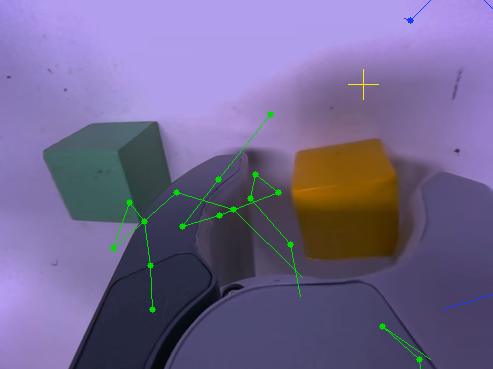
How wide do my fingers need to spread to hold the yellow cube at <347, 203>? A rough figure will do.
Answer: 4 cm
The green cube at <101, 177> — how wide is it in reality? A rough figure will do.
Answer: 5 cm
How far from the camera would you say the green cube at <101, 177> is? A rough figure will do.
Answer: 14 cm
